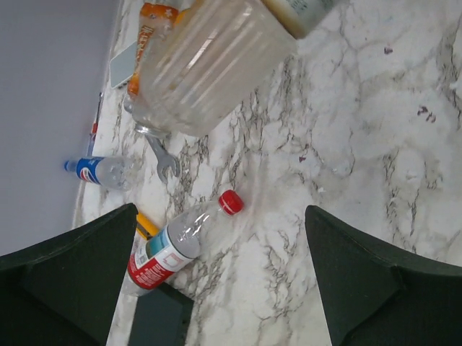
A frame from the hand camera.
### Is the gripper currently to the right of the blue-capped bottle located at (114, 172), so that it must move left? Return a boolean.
true

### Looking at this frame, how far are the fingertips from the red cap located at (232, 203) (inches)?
8.8

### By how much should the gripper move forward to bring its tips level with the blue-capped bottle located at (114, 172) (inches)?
10.2

